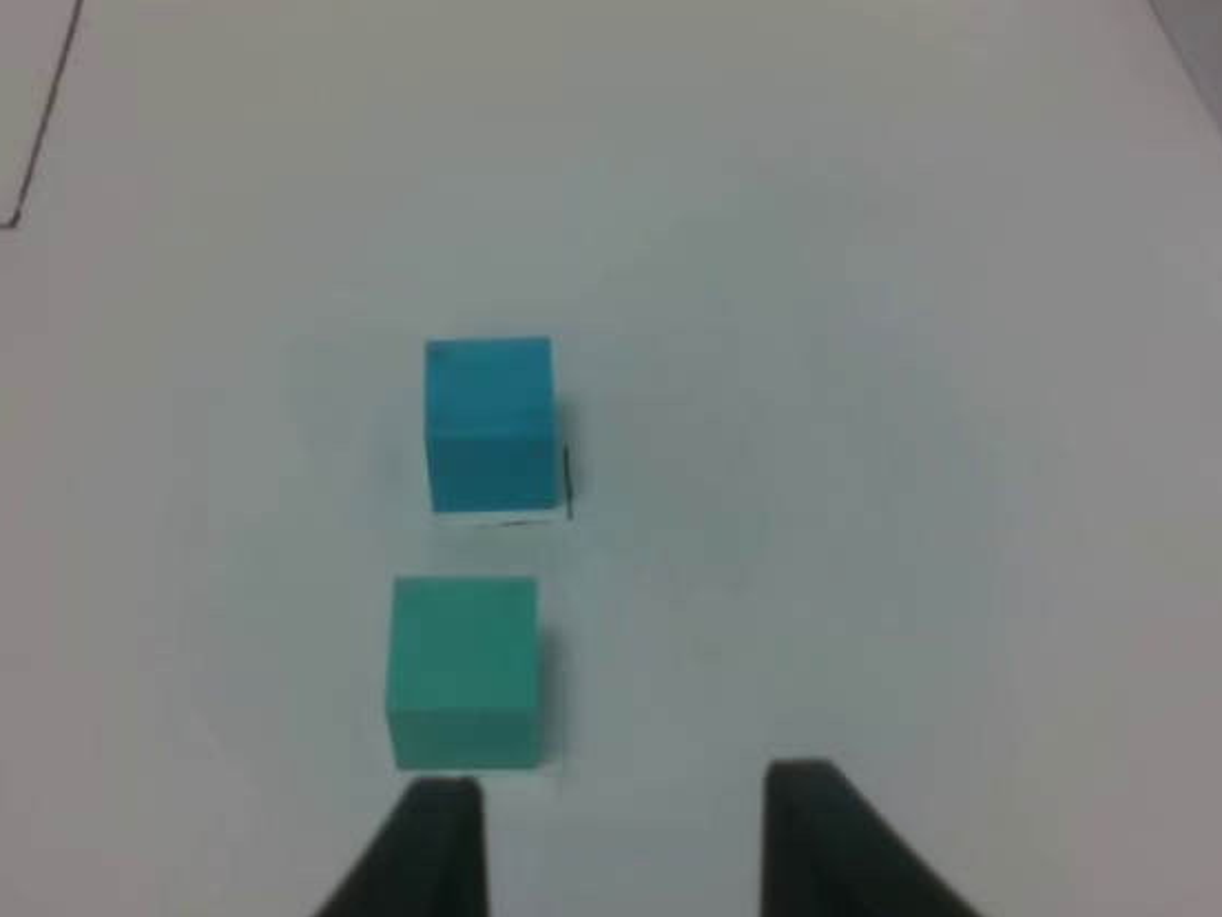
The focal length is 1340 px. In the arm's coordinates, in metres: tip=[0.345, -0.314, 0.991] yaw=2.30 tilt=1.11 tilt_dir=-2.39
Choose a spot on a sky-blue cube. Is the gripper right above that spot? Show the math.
Sky-blue cube: at (492, 421)
Where the gripper would land: below the image
Offset right in the image: about -0.021 m
Offset up in the image: about 0.230 m
Image right, in the arm's axes = (cos(yaw), sin(yaw)) = (cos(2.30), sin(2.30)) = (-0.666, 0.746)
Image up, in the arm's axes = (-sin(yaw), cos(yaw)) = (-0.746, -0.666)
Move = offset right * image right + offset up * image up = -0.021 * (-0.666, 0.746) + 0.230 * (-0.746, -0.666) = (-0.158, -0.169) m
Target = tip + move = (0.345, -0.314) + (-0.158, -0.169) = (0.187, -0.483) m
Length of the move = sqrt((-0.158)^2 + (-0.169)^2) = 0.231 m
Lined up (within 0.02 m)? 0.231 >= 0.02, so no
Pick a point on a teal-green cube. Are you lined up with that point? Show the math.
Teal-green cube: at (463, 672)
Where the gripper would land: below the image
Offset right in the image: about -0.028 m
Offset up in the image: about 0.144 m
Image right, in the arm's axes = (cos(yaw), sin(yaw)) = (cos(2.30), sin(2.30)) = (-0.666, 0.746)
Image up, in the arm's axes = (-sin(yaw), cos(yaw)) = (-0.746, -0.666)
Move = offset right * image right + offset up * image up = -0.028 * (-0.666, 0.746) + 0.144 * (-0.746, -0.666) = (-0.089, -0.117) m
Target = tip + move = (0.345, -0.314) + (-0.089, -0.117) = (0.256, -0.431) m
Length of the move = sqrt((-0.089)^2 + (-0.117)^2) = 0.147 m
Lined up (within 0.02 m)? 0.147 >= 0.02, so no
